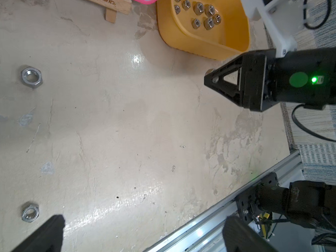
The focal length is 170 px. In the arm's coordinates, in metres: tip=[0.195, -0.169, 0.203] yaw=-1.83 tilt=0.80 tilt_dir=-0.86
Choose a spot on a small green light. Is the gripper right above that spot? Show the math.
Small green light: at (314, 80)
Where the gripper would land: (85, 182)
Error right in the image ≈ 0.185 m
Error up in the image ≈ 0.108 m
Image right, in the arm's axes = (cos(yaw), sin(yaw)) = (cos(-1.83), sin(-1.83)) = (-0.256, -0.967)
Image up, in the arm's axes = (-sin(yaw), cos(yaw)) = (0.967, -0.256)
Move = error right * image right + error up * image up = 0.185 * (-0.256, -0.967) + 0.108 * (0.967, -0.256) = (0.057, -0.207) m
Goal = tip + move = (0.195, -0.169) + (0.057, -0.207) = (0.252, -0.376) m
Length of the move = sqrt(0.057^2 + (-0.207)^2) = 0.215 m
Lined up (within 0.02 m)? 0.215 >= 0.02, so no
